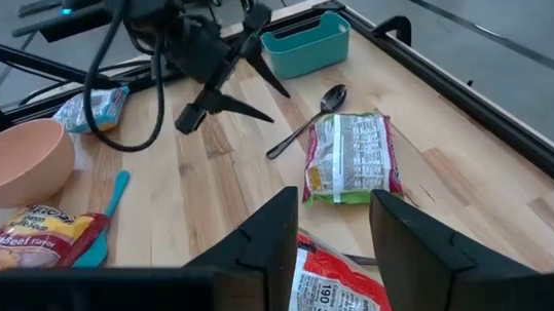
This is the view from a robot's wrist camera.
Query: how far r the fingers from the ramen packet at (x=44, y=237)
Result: 418 millimetres.
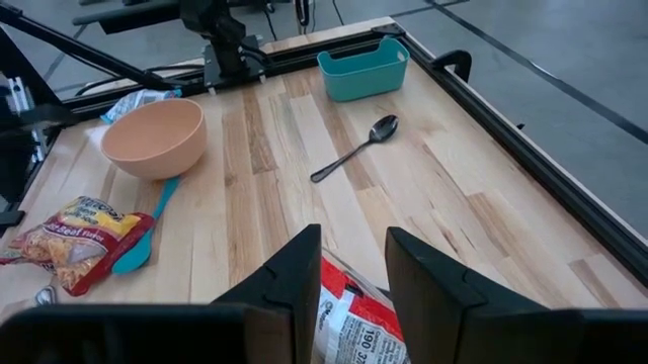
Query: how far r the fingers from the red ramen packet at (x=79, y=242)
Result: 404 millimetres.
